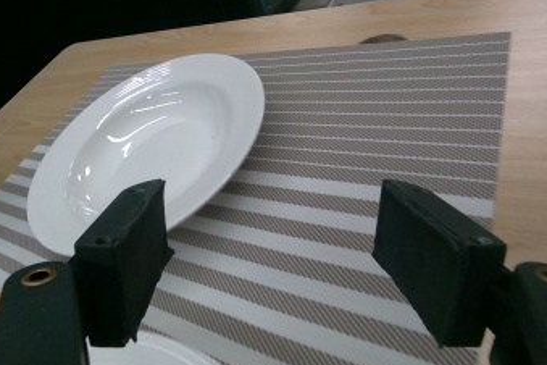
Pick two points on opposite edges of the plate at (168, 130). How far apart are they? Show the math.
Physical span ≈ 20.5 cm
Edge pixels: (34, 235), (257, 75)
Span in pixels = √((257 - 34)² + (235 - 75)²) = 274 px
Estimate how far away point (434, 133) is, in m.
0.224
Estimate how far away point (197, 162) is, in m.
0.284
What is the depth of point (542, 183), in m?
0.180
